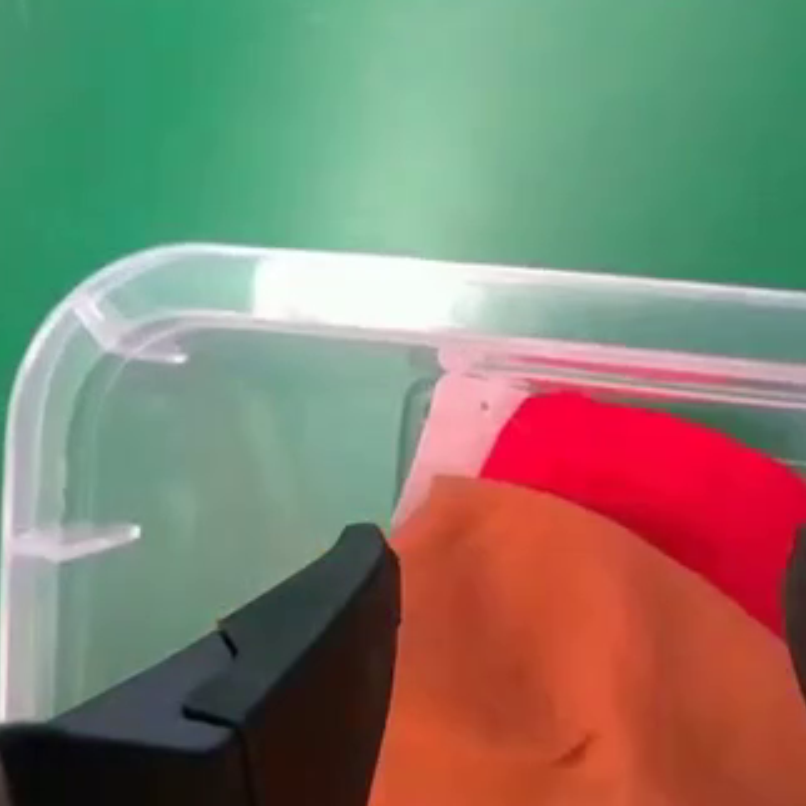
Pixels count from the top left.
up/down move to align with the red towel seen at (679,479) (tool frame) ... 37 millimetres down
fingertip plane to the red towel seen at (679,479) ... 115 millimetres
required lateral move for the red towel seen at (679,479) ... right
